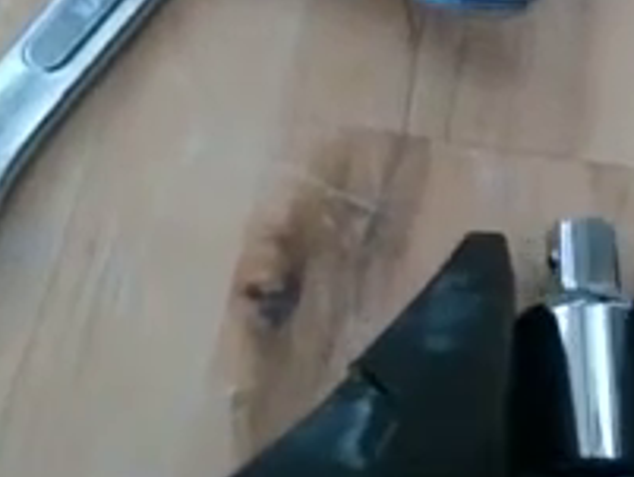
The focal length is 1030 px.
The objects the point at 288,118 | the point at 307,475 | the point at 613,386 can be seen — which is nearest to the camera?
the point at 307,475

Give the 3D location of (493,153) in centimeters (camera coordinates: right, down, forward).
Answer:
(2.1, -1.0, 11.6)

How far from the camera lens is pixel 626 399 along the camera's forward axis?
0.094m

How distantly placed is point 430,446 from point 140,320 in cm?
5.2

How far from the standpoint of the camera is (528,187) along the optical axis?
11.4cm

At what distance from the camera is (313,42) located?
12.4 cm

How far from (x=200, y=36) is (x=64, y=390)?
4.4cm

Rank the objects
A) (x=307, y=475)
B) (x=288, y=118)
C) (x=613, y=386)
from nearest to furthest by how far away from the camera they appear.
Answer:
1. (x=307, y=475)
2. (x=613, y=386)
3. (x=288, y=118)

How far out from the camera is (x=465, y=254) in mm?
101

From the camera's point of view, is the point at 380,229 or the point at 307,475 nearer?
the point at 307,475

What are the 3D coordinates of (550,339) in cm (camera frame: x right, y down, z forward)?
(2.3, 1.0, 9.9)

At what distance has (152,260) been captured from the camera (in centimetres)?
11.4

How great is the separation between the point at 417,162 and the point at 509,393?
33 millimetres

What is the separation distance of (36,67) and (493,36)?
5.4 centimetres

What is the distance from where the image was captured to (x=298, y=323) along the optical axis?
0.362ft

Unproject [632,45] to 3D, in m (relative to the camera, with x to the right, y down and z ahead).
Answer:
(0.039, -0.024, 0.121)

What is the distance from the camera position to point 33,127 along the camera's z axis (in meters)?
0.118

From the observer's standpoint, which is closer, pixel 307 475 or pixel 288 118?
pixel 307 475

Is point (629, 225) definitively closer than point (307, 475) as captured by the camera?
No

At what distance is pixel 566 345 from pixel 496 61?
0.131 ft

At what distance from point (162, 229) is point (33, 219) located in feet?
0.046

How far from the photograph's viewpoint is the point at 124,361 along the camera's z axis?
0.110 m

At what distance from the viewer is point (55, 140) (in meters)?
0.121
